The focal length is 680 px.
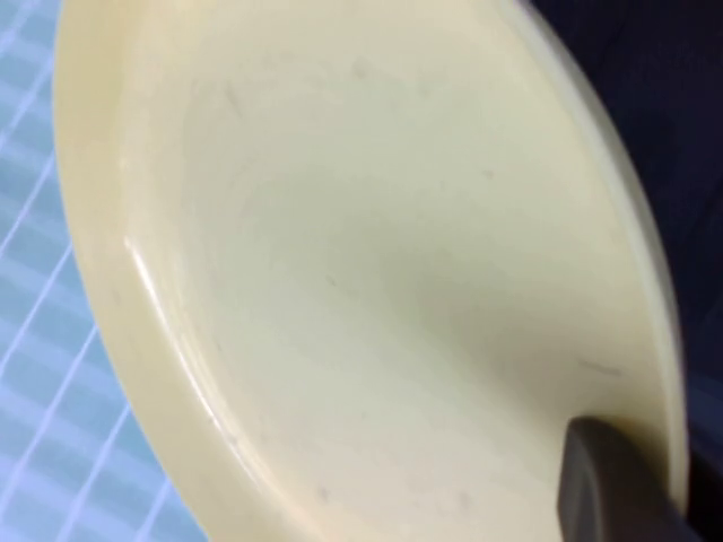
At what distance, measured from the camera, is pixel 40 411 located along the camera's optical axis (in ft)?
1.548

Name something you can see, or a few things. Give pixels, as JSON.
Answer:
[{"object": "plate", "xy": [373, 259]}]

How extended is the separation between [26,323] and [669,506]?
481mm

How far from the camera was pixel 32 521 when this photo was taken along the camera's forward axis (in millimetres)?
459

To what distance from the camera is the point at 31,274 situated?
0.490 m

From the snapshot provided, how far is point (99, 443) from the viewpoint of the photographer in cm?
46.1

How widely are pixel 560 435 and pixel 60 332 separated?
42.4cm

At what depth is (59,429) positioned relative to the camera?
46.7 centimetres

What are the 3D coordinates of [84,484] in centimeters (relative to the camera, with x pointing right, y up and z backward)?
(-17.8, -13.8, -45.8)

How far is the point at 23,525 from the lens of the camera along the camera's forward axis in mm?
459

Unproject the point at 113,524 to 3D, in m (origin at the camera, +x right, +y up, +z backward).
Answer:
(-0.156, -0.161, -0.449)

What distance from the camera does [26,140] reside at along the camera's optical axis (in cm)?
50.8

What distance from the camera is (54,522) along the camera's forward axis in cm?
45.6

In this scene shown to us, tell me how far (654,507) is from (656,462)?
19mm
